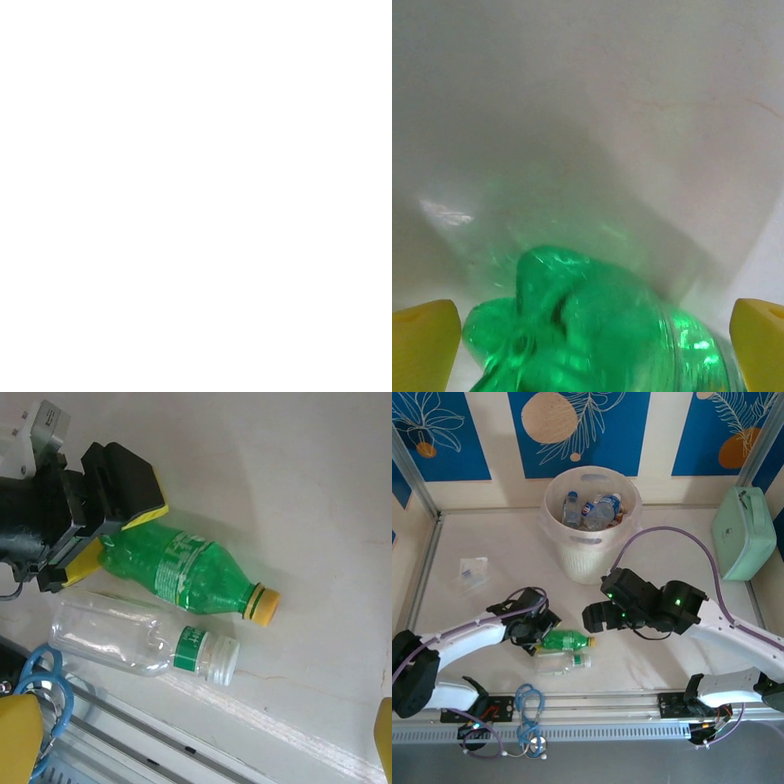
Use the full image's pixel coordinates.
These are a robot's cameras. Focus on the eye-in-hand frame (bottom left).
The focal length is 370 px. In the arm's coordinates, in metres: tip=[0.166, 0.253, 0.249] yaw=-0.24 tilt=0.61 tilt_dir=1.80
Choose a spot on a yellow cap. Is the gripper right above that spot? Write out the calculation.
Yellow cap: at (262, 603)
Where the gripper would land: (291, 640)
Error right in the picture: about -0.019 m
Error up in the picture: about 0.031 m
Picture right, in the arm's axes = (cos(yaw), sin(yaw)) = (cos(-0.24), sin(-0.24)) = (0.971, -0.238)
Picture up, in the arm's axes = (-sin(yaw), cos(yaw)) = (0.238, 0.971)
Move = error right * picture right + error up * picture up = -0.019 * (0.971, -0.238) + 0.031 * (0.238, 0.971) = (-0.011, 0.035) m
Target = tip + move = (0.166, 0.253) + (-0.011, 0.035) = (0.155, 0.288) m
Distance to move = sqrt((-0.011)^2 + 0.035^2) = 0.037 m
Lined up (within 0.02 m)? 0.037 >= 0.02, so no
